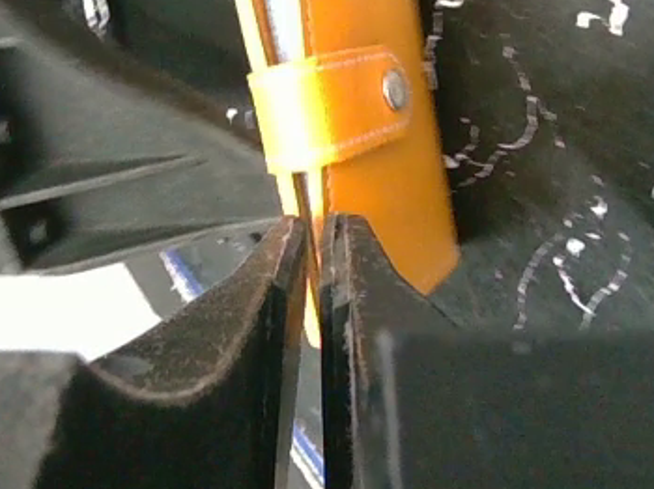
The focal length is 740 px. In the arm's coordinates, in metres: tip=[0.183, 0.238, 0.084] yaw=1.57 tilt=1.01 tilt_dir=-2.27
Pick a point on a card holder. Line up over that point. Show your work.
Card holder: pixel (346, 6)
Going straight down, the gripper lands at: (525, 156)
Error right in the image ≈ -0.018 m
Error up in the image ≈ 0.041 m
Image right, in the arm's axes = (cos(yaw), sin(yaw)) = (cos(1.57), sin(1.57)) = (0.001, 1.000)
Image up, in the arm's axes = (-sin(yaw), cos(yaw)) = (-1.000, 0.001)
Move = error right * image right + error up * image up = -0.018 * (0.001, 1.000) + 0.041 * (-1.000, 0.001) = (-0.041, -0.018) m
Goal = tip + move = (0.183, 0.238) + (-0.041, -0.018) = (0.142, 0.220) m
Length of the move = sqrt((-0.041)^2 + (-0.018)^2) = 0.045 m
Lined up to begin with (within 0.02 m)? 0.045 >= 0.02, so no
